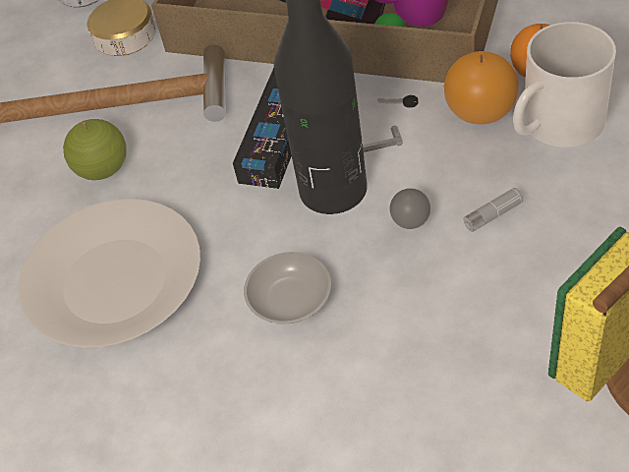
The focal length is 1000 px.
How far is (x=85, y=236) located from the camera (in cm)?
109.0

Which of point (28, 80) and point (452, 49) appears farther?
point (28, 80)

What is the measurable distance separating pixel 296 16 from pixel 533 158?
1.117ft

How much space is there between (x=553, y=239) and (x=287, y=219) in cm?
28.2

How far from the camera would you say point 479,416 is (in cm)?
90.8

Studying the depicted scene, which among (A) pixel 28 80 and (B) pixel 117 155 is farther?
(A) pixel 28 80

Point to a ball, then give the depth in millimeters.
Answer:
(410, 208), 1023 millimeters

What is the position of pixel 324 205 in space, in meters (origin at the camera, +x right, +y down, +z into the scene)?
(0.011, -0.033, 1.070)

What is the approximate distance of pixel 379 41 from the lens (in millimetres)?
1168

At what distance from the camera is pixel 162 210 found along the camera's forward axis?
3.553ft

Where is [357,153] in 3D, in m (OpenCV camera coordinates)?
(0.044, -0.085, 1.034)

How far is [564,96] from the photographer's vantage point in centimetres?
104.4

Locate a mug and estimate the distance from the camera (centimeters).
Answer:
(565,98), 104.6 centimeters

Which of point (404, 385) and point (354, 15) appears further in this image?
point (354, 15)

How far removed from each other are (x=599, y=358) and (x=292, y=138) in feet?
1.475

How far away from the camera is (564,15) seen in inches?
48.76

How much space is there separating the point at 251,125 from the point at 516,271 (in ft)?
1.127

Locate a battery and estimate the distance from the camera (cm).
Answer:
(492, 209), 103.6 cm

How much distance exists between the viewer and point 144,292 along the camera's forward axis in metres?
1.039

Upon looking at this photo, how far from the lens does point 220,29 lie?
1.226 metres

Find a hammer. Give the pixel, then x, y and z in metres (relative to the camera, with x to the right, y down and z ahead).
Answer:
[133,93], at (-0.220, -0.172, 1.211)
